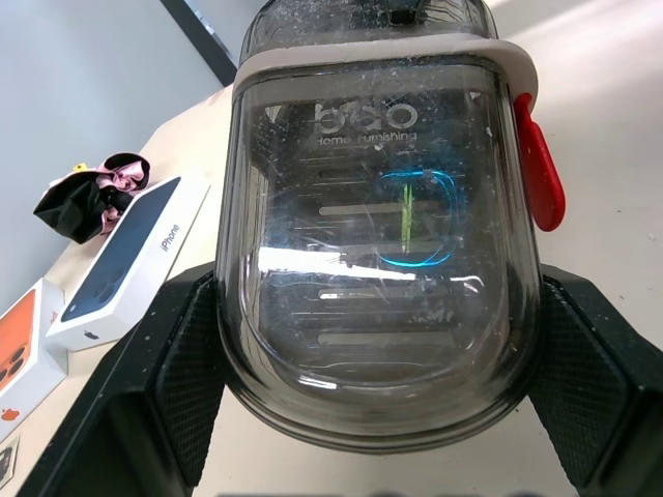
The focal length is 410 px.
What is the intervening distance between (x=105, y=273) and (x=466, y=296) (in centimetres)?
34.0

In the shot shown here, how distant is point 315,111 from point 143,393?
6.3 cm

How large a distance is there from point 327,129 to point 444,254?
0.036 m

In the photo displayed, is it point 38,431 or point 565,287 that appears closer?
point 565,287

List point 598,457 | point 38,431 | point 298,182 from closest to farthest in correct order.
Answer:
1. point 598,457
2. point 298,182
3. point 38,431

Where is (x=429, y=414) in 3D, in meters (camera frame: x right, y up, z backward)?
(0.017, -0.029, -0.070)

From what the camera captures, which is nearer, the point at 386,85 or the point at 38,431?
the point at 386,85

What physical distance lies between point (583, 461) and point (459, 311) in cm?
3.1

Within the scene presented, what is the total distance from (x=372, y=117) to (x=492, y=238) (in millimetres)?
35

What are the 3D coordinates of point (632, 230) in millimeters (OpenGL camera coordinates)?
(110, 7, -148)

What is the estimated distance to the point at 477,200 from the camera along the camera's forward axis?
0.261ft

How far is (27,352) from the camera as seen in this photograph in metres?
0.324

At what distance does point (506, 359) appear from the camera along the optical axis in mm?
71

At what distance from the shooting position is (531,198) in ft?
0.312

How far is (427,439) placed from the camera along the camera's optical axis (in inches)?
2.81

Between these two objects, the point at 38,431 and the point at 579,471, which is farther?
the point at 38,431

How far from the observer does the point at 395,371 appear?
7.0 cm

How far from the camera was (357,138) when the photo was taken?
0.087 metres

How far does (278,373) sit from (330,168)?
0.043 m

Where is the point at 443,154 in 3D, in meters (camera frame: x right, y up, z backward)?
(0.023, 0.019, -0.083)

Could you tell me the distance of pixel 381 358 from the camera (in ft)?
0.235

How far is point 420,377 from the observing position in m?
0.069

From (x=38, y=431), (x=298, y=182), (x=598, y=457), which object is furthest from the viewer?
(x=38, y=431)
